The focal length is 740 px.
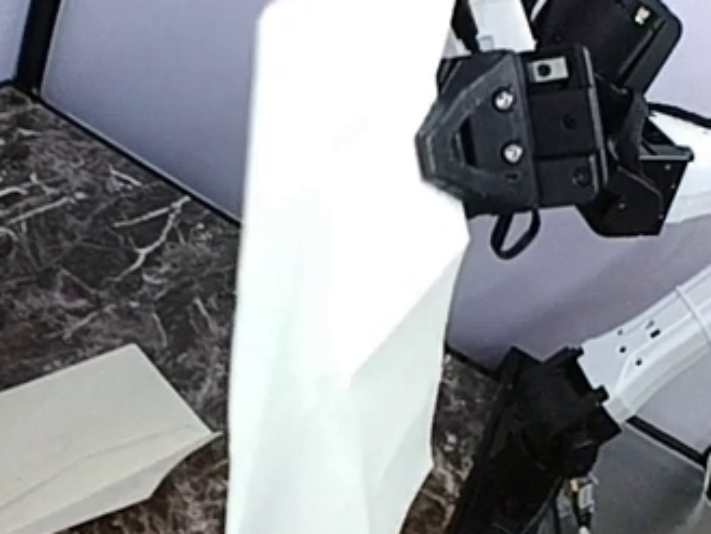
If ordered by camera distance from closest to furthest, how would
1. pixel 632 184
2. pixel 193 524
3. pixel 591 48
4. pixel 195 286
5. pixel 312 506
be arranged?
pixel 312 506
pixel 591 48
pixel 632 184
pixel 193 524
pixel 195 286

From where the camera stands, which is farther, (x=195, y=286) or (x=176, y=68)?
(x=176, y=68)

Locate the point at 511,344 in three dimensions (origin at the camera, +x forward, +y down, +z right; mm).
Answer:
(851, 91, 181)

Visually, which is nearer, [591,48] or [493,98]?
[493,98]

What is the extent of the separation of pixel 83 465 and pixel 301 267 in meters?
0.403

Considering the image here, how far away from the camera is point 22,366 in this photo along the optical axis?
0.555m

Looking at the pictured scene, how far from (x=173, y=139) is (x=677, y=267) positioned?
2.005ft

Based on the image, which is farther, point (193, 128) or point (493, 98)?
point (193, 128)

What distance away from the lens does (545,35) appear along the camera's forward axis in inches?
14.19

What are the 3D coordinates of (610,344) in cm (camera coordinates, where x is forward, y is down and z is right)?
(58.7, 6.5, 21.0)

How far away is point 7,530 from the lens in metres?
0.441

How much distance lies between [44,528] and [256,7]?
583 millimetres

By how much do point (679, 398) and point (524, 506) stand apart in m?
0.297

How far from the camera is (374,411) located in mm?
239

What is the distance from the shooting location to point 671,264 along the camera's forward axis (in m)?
0.738

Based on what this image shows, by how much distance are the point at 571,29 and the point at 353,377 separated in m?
0.232

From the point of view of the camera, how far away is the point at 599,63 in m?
0.355

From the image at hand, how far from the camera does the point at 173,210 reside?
80.2 centimetres

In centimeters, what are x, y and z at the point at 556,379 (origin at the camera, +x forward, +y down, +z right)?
(59.7, 9.4, 16.6)

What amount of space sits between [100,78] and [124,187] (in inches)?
8.00

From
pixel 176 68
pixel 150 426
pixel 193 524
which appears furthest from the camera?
pixel 176 68

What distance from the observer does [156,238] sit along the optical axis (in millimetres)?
753

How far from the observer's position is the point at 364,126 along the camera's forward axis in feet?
0.681
